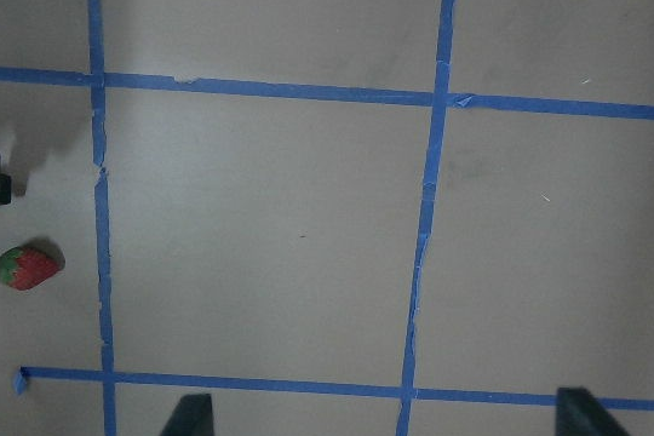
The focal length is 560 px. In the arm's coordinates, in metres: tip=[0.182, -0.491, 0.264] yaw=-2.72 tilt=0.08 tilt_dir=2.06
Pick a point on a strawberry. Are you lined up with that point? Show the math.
Strawberry: pixel (26, 267)
Where the gripper would land: (356, 213)
Error right in the picture ≈ -0.237 m
Error up in the picture ≈ -0.028 m
Picture right, in the arm's axes = (cos(yaw), sin(yaw)) = (cos(-2.72), sin(-2.72)) = (-0.912, -0.409)
Picture up, in the arm's axes = (-sin(yaw), cos(yaw)) = (0.409, -0.912)
Move = error right × picture right + error up × picture up = -0.237 × (-0.912, -0.409) + (-0.028) × (0.409, -0.912) = (0.205, 0.122) m
Goal = tip + move = (0.182, -0.491) + (0.205, 0.122) = (0.387, -0.369) m
Distance to move = √(0.205² + 0.122²) = 0.239 m
Lined up (within 0.02 m)? 0.239 ≥ 0.02, so no
